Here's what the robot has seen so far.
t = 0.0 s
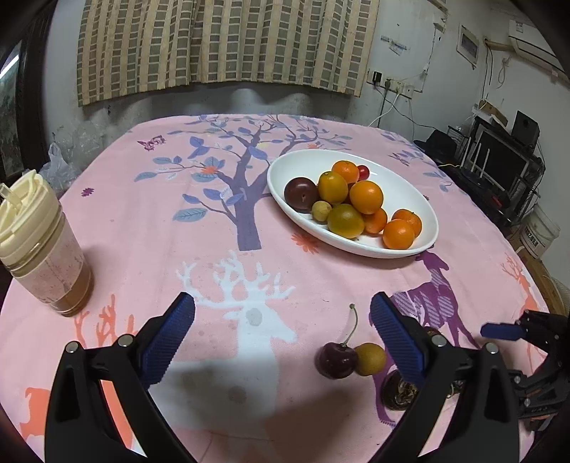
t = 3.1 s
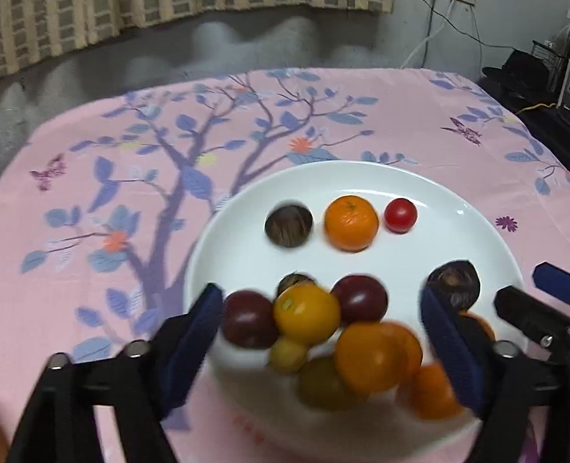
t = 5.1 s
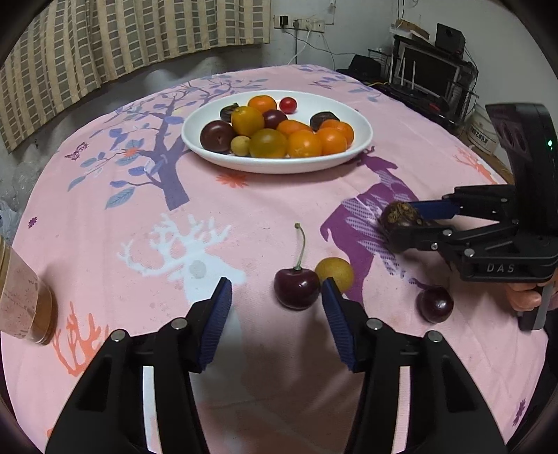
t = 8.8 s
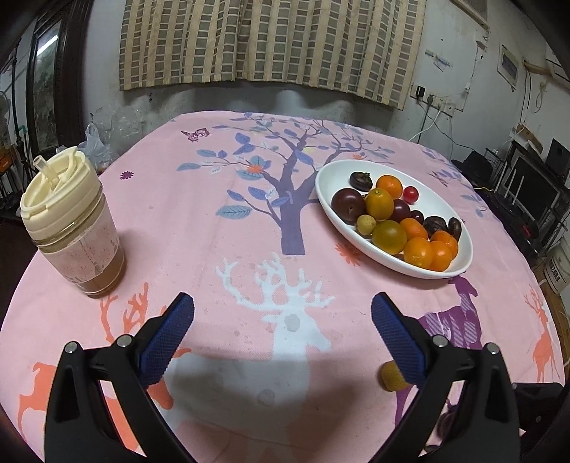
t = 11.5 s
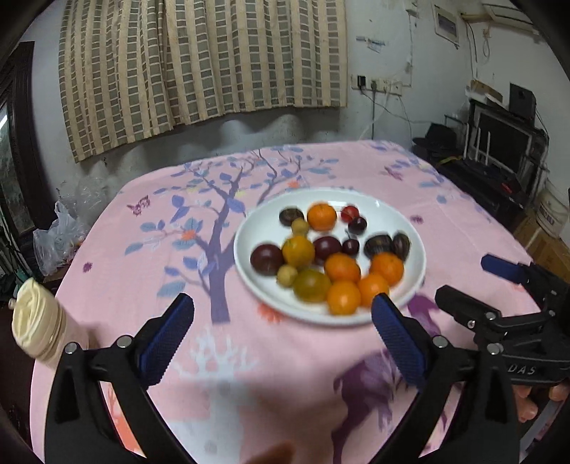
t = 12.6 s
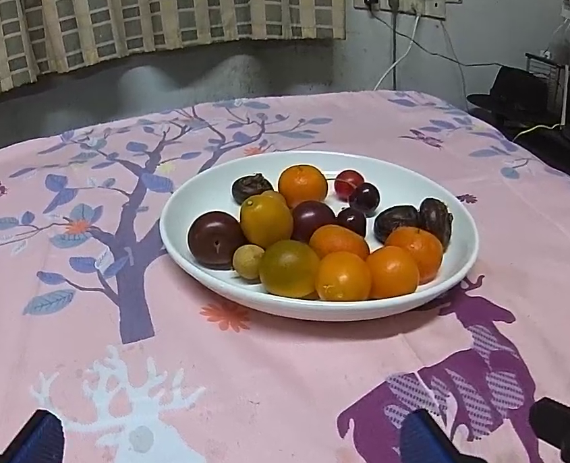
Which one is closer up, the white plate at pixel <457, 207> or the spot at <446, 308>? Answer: spot at <446, 308>
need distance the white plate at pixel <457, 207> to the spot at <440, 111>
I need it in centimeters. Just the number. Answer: 42.8
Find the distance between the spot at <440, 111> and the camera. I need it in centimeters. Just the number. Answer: 70.2
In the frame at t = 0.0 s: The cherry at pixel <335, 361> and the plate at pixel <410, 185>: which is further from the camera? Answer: plate
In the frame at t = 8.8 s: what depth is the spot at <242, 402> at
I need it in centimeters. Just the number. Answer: 11.8
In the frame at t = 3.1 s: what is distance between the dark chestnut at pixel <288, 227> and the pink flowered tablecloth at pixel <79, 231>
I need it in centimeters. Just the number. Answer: 22.2
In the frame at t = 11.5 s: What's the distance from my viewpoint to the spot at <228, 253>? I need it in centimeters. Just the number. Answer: 30.5
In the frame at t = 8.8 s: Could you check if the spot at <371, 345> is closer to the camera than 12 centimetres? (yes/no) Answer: no
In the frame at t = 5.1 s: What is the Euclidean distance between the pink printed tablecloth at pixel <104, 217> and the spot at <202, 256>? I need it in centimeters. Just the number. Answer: 14.0
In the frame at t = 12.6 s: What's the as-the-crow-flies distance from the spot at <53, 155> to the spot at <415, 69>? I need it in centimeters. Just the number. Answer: 111.9
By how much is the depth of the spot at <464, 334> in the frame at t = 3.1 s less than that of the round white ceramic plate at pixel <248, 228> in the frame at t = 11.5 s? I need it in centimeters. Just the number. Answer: 23.7
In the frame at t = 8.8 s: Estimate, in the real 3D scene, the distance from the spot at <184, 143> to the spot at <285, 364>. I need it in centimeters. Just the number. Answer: 42.1
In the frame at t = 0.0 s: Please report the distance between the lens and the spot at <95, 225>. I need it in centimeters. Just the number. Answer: 20.8
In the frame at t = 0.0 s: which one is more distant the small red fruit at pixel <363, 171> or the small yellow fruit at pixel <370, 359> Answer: small red fruit
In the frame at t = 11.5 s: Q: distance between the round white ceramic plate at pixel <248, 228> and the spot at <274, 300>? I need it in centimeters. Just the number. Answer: 13.3
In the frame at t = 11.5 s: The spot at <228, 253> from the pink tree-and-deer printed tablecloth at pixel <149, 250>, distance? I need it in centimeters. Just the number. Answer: 14.7
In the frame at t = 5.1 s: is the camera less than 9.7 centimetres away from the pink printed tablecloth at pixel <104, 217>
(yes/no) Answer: no
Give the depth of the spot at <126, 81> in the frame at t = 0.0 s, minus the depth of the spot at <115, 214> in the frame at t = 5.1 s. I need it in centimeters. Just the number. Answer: 44.4
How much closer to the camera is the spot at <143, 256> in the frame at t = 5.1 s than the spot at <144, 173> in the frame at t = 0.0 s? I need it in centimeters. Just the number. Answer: 14.3
